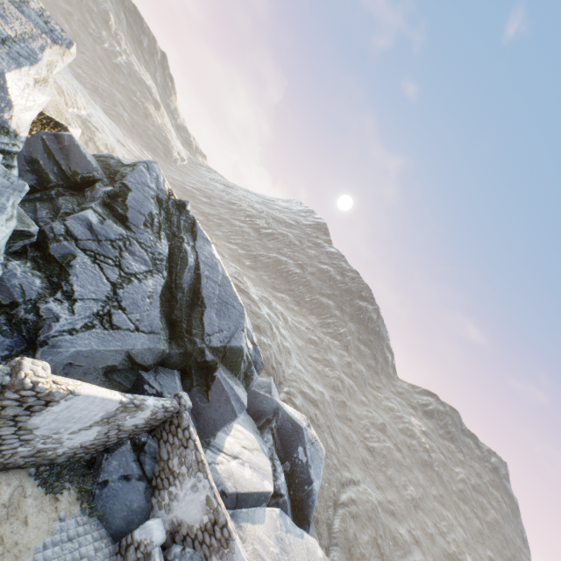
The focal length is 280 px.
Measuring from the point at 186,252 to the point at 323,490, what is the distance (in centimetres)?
2948

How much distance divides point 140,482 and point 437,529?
61415mm

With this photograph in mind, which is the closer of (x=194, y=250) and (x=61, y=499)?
(x=61, y=499)

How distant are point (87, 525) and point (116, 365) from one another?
4532 mm

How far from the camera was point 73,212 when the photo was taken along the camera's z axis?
39.1ft

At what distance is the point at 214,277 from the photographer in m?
15.7

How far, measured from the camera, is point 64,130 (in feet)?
48.0

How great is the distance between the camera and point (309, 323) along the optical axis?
249 feet

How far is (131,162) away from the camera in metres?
16.5

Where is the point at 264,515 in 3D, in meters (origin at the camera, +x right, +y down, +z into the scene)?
(-0.70, 10.22, 12.18)

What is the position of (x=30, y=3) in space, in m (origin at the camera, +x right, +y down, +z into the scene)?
(-10.85, -11.99, 12.16)

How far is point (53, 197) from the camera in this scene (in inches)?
519

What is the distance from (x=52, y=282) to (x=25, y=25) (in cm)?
1083

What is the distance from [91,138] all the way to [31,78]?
210 feet

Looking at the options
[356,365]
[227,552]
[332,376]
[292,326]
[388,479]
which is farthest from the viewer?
[356,365]

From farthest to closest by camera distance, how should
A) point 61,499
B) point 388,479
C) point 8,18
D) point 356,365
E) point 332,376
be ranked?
point 356,365 > point 332,376 > point 388,479 > point 8,18 > point 61,499

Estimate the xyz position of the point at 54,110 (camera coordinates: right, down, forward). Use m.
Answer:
(-11.38, -8.55, 14.14)

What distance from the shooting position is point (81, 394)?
265 inches

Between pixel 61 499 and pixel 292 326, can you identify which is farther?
pixel 292 326

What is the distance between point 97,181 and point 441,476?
84963mm

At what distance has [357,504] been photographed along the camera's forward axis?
33.8 meters

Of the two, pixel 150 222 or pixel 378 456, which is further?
pixel 378 456

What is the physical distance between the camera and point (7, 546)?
6316 millimetres
